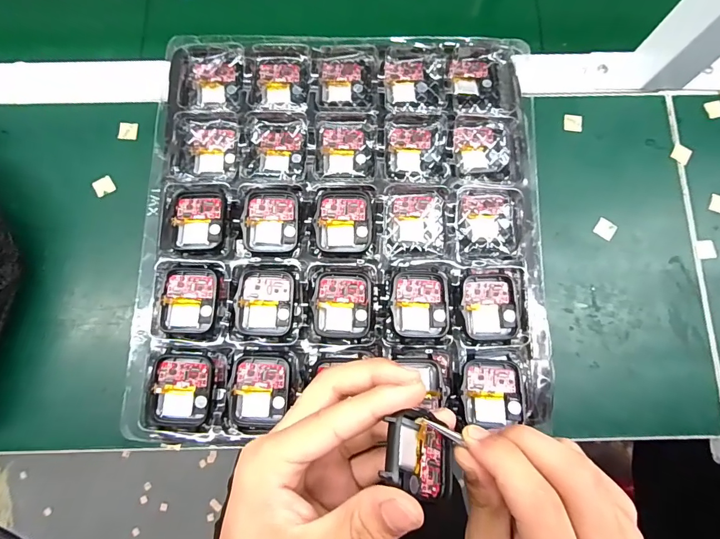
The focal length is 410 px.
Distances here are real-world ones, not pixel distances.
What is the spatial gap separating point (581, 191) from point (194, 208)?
320mm

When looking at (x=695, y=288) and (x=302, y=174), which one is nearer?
(x=302, y=174)

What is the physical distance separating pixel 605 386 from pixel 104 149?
473mm

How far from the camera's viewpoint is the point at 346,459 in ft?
0.732

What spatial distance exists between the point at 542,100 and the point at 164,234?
34.3 cm

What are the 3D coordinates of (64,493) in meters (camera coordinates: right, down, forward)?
(-0.673, 0.512, 0.923)

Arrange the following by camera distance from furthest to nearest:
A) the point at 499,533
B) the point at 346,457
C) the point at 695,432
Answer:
1. the point at 695,432
2. the point at 346,457
3. the point at 499,533

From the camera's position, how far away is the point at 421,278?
10.53 inches

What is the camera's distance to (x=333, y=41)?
30.3 centimetres

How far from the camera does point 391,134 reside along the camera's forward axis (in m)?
0.300

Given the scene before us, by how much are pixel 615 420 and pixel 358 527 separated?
0.834 feet

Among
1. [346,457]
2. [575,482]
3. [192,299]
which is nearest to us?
[575,482]

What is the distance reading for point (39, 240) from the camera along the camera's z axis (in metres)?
0.343

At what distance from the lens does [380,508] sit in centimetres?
16.5

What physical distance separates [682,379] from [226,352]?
35.6cm

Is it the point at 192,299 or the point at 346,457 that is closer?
the point at 346,457

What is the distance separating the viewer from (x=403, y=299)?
0.261m

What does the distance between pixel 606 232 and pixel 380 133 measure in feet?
0.704

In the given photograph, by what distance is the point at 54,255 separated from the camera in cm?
34.4

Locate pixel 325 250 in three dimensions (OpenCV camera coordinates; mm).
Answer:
(-24, -13, 275)

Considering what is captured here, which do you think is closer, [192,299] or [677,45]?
[192,299]

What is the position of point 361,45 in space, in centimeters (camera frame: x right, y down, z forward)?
(0.1, -16.9, 30.6)

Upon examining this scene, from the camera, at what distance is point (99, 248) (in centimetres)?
35.1
